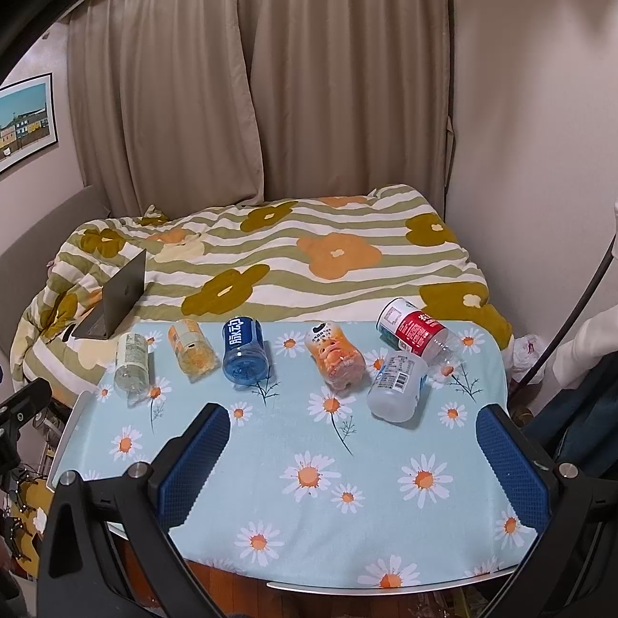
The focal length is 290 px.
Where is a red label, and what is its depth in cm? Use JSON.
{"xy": [417, 327], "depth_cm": 40.1}
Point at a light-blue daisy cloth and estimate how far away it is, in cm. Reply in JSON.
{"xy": [317, 492], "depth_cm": 29.2}
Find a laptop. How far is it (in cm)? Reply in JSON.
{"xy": [124, 288], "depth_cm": 77.0}
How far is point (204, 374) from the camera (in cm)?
41.5
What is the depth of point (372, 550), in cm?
23.9
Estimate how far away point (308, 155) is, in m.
1.340
